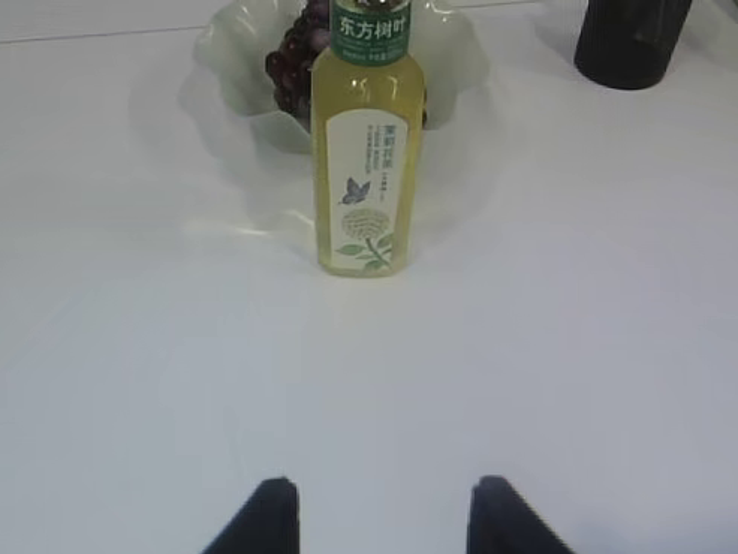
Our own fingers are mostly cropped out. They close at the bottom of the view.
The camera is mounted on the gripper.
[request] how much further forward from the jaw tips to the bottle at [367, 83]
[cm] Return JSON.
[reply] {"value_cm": 29.8}
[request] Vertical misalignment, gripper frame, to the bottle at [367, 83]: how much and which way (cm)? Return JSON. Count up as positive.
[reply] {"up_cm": 5.7}
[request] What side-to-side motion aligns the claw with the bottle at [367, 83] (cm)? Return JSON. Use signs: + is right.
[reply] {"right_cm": -0.6}
